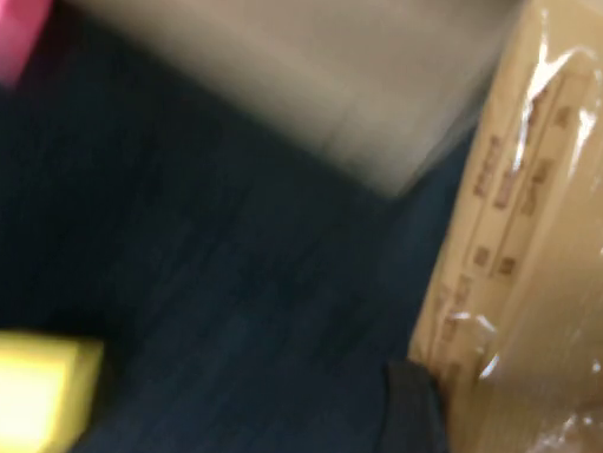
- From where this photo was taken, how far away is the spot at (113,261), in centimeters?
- 29.6 cm
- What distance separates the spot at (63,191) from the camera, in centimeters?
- 29.6 cm
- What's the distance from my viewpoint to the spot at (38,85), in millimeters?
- 298 mm
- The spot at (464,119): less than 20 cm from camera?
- no
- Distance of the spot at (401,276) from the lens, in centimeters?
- 30.0 cm
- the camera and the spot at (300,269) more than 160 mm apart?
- yes
